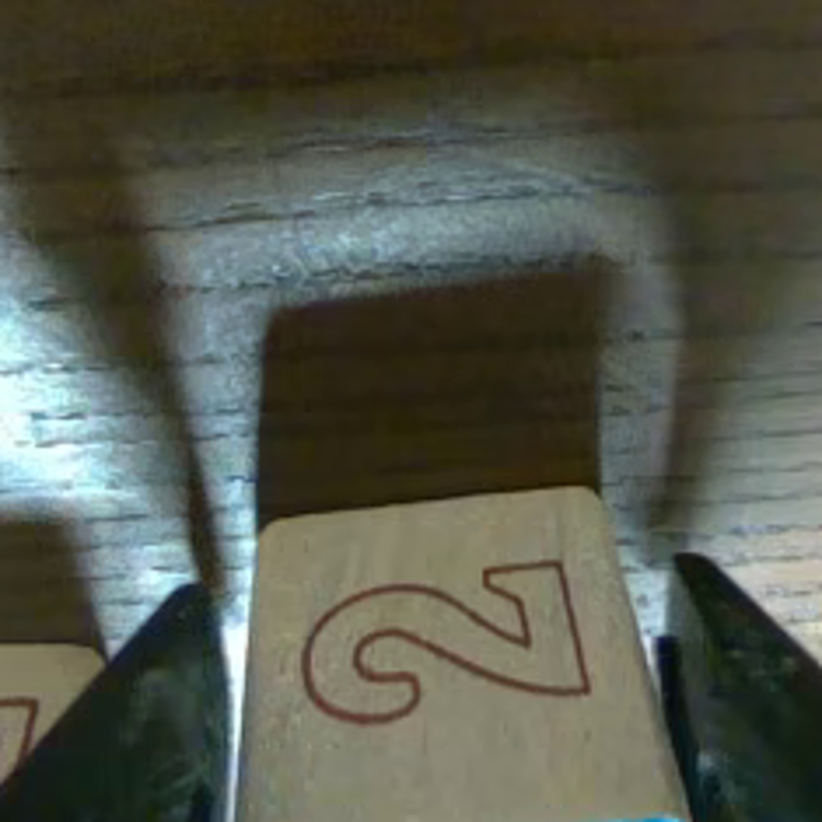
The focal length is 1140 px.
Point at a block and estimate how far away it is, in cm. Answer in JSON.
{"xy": [452, 743], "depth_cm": 7.6}
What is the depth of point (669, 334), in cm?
8.8
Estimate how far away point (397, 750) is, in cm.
7.6
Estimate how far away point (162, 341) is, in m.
0.085
